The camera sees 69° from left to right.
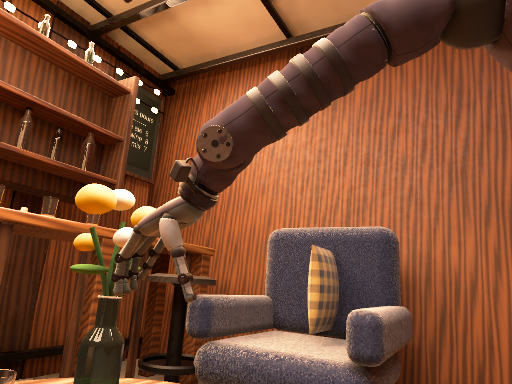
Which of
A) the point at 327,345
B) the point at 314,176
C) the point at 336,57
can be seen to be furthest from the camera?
the point at 314,176

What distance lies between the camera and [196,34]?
346.4 centimetres

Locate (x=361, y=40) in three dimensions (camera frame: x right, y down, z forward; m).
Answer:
(0.125, -0.179, 0.438)

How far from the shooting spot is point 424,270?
2.563 metres

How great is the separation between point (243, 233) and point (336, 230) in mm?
1124

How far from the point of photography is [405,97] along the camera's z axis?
2.925 meters

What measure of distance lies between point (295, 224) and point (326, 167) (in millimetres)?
545

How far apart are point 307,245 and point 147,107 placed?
2.360m

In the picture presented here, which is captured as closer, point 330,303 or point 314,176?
point 330,303

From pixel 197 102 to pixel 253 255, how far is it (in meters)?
1.826

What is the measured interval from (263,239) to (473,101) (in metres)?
1.929

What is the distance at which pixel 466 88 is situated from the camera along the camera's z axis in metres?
2.721

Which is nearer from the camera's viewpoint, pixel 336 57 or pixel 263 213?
pixel 336 57

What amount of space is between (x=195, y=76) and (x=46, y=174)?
210.9 cm

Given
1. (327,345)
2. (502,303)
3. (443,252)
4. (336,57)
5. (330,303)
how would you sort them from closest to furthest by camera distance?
1. (336,57)
2. (327,345)
3. (330,303)
4. (502,303)
5. (443,252)

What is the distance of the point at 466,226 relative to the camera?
250.5 cm

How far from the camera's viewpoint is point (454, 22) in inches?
16.83

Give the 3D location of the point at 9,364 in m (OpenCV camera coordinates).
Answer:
(-1.713, 1.199, 2.572)

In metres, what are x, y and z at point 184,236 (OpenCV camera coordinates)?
(-0.707, 0.440, 3.658)

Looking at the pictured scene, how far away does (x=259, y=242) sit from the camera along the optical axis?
10.624 feet

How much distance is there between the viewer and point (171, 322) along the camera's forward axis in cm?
197.1

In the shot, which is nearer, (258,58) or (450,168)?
(450,168)

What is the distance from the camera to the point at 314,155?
3.186 metres
